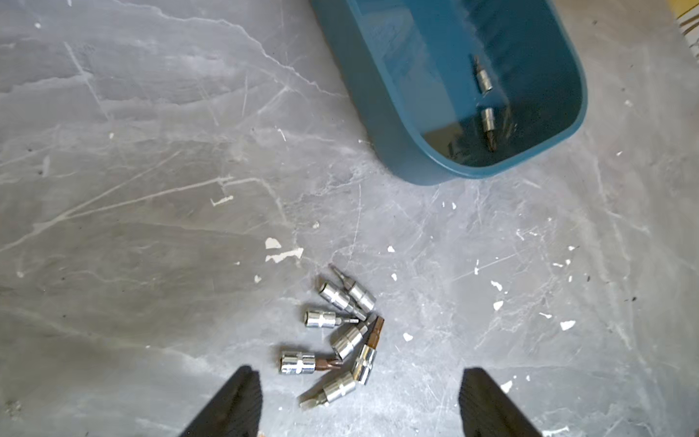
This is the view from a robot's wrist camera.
Input: Which one is closer to the lens, point [514, 337] or point [32, 390], in this image?
Output: point [32, 390]
Input: Which one is closer to the lens, point [557, 34] or point [149, 319], in this image?
Output: point [149, 319]
Input: What distance is point [347, 409] from the camera at? [centimeters] No need to be exact.
Output: roughly 21 cm
Input: From the viewpoint of this shot, is point [37, 32] under 30 cm away?
Output: yes
Input: Would you say point [200, 179] sits under 40 cm away from the camera?
Output: yes
Input: Based on this photo, what's the distance between point [347, 409] and point [200, 179]? [centimeters] No need to be exact.
Output: roughly 16 cm
